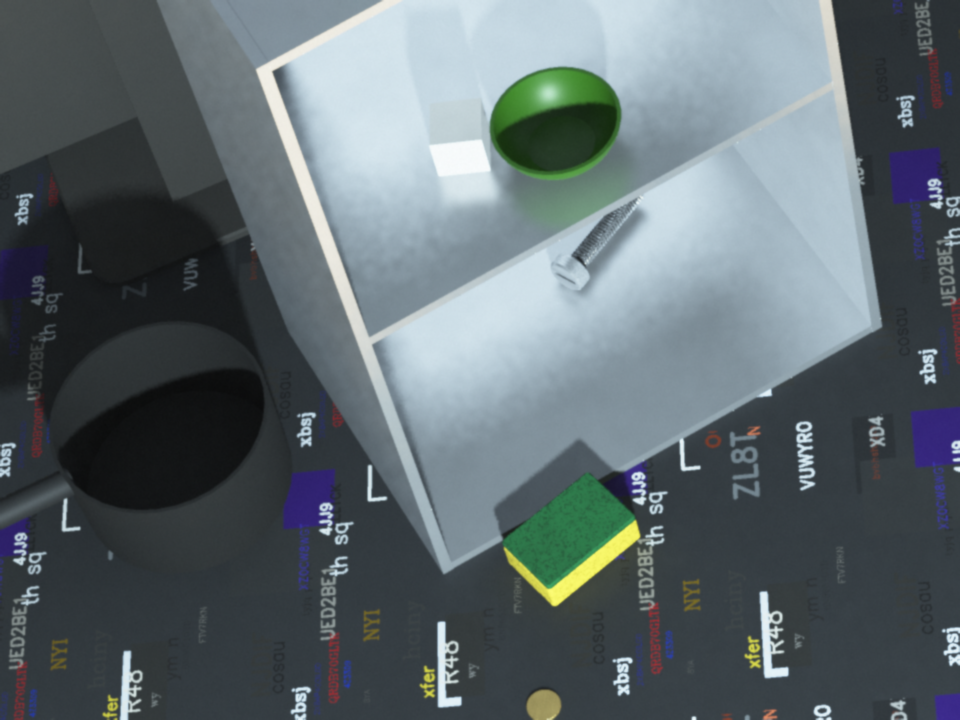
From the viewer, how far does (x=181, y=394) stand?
9.636 feet

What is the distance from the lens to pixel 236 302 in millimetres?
2981

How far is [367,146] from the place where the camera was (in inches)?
103.86

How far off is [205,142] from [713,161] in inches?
15.94

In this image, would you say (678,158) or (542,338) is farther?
(542,338)

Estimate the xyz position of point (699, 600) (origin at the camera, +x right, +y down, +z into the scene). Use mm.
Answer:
(162, 177, 2761)

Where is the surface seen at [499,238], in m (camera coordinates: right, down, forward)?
(0.013, -0.083, 2.575)

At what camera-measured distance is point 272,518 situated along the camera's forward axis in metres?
2.858

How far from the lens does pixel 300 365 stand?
2.937 metres

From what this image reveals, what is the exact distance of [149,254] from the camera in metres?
3.009

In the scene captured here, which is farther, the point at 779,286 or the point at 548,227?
the point at 779,286

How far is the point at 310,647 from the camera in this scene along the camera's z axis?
2.798 meters

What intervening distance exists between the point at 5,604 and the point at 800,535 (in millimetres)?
609

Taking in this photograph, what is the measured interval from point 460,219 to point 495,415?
314 mm

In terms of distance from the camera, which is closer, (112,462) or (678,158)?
(678,158)

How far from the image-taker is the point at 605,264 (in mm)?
2928

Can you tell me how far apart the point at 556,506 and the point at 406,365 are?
7.71 inches
